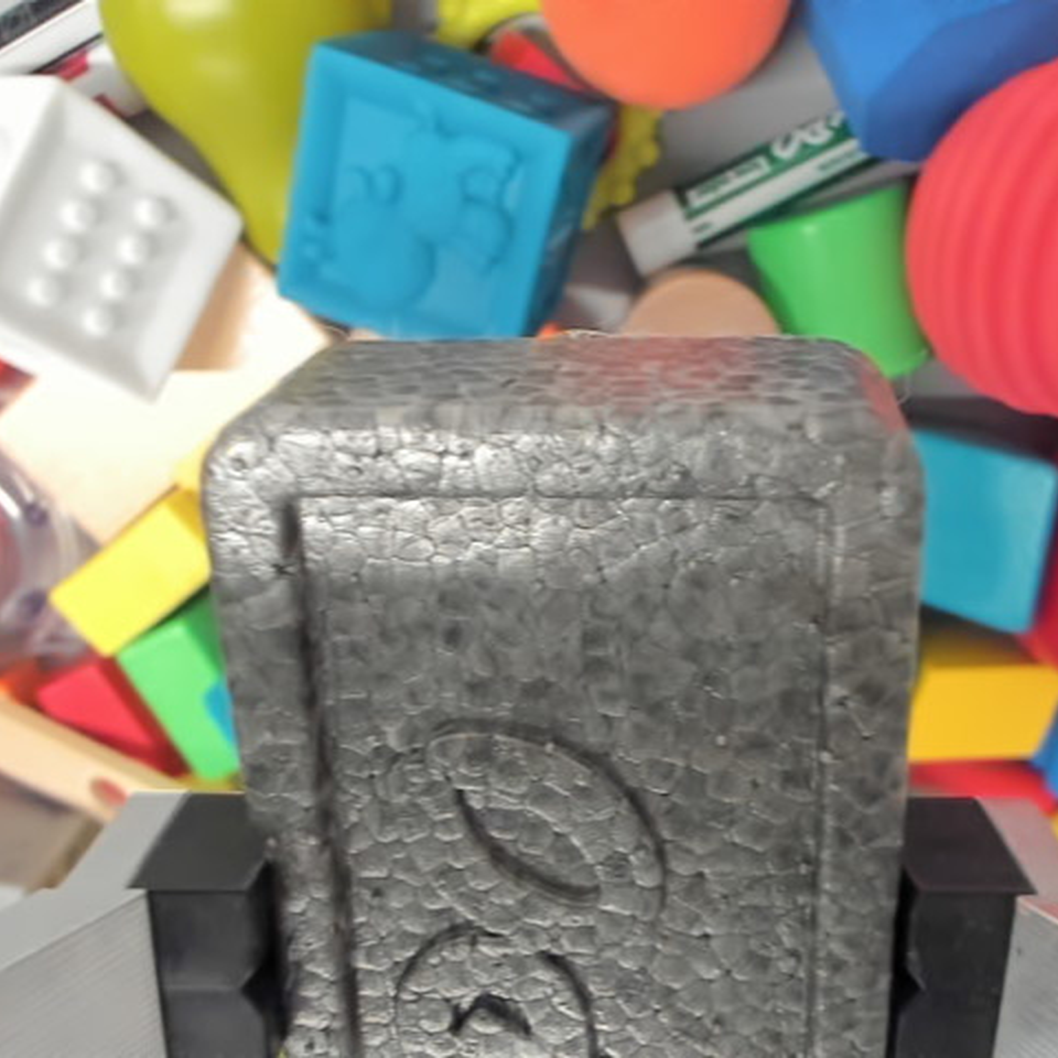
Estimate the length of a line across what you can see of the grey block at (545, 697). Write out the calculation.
Real size ≈ 5.2 cm
Endpoints: (234, 697), (904, 697)
Apparent size = 904 − 234 = 670 px
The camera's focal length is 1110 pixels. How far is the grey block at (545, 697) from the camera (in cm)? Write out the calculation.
Depth = focal length × real size ÷ apparent size = 1110 × 5.2 ÷ 670 = 8.6 cm
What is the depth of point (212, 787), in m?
0.321
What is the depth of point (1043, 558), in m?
0.281
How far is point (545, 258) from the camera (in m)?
0.247
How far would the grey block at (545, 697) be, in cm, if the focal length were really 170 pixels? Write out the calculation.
Depth = focal length × real size ÷ apparent size = 170 × 5.2 ÷ 670 = 1.3 cm
